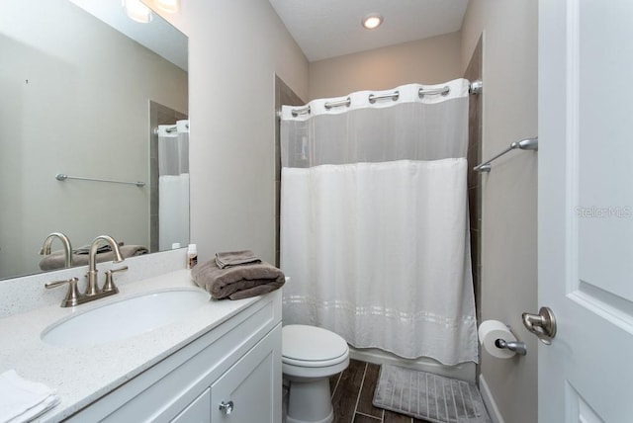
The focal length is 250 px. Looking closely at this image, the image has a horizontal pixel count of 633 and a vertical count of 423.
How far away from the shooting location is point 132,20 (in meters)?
1.00

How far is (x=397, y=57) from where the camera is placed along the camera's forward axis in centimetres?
221

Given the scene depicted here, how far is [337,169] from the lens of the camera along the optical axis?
1.81 meters

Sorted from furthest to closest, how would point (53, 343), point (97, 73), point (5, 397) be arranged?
point (97, 73)
point (53, 343)
point (5, 397)

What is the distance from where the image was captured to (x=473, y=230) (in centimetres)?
163

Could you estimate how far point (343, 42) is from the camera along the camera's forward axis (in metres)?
2.17

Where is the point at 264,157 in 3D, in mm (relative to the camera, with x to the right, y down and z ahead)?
(-363, -377, 1758)

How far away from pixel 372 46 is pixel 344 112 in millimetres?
928

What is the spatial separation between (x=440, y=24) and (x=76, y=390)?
8.89ft

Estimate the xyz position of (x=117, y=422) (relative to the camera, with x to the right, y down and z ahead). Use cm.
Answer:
(-36, 38, 45)

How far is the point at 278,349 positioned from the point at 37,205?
949 mm

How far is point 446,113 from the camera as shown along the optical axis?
1574 millimetres

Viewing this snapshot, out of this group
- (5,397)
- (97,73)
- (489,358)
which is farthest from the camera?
(489,358)

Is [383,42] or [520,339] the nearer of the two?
[520,339]

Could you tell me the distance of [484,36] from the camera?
142cm

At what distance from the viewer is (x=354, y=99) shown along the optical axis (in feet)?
5.74

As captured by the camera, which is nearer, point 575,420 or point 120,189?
point 575,420

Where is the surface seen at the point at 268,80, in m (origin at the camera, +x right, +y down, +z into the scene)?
(-0.34, -0.93, 1.79)

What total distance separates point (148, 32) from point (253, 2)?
88 cm

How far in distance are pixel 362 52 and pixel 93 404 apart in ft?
8.89

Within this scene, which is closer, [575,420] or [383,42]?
[575,420]

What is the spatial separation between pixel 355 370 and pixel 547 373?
1.43 meters

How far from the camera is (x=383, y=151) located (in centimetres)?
170
